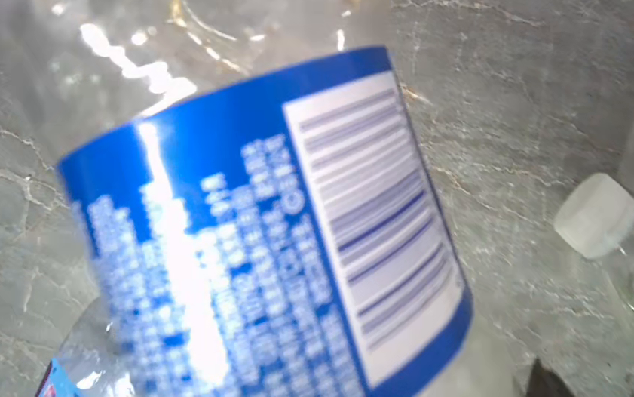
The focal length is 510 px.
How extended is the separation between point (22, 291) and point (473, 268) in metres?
0.25

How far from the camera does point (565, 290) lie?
0.24 m

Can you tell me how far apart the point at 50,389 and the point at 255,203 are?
9.35 inches

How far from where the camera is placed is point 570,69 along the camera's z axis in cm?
23.9

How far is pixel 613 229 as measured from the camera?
0.20 m

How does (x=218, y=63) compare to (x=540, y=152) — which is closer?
(x=218, y=63)

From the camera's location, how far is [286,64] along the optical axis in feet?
0.20

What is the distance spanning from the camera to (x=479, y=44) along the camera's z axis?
248mm

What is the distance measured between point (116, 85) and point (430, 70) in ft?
0.71

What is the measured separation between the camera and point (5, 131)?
12.23 inches

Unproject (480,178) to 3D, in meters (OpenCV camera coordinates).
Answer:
(0.084, -0.010, 0.252)

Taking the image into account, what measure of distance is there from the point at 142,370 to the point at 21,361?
287 mm

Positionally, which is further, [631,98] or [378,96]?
[631,98]

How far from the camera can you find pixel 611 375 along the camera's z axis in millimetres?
243

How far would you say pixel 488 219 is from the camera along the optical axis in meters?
0.25

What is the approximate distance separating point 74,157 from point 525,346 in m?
0.24

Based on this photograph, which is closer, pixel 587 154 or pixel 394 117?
pixel 394 117

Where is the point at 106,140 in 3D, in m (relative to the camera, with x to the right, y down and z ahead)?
(-0.024, -0.007, 0.062)

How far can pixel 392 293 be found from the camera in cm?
6.4

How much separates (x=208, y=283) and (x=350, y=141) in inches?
0.87

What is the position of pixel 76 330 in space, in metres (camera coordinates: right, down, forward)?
(-0.113, 0.056, 0.271)
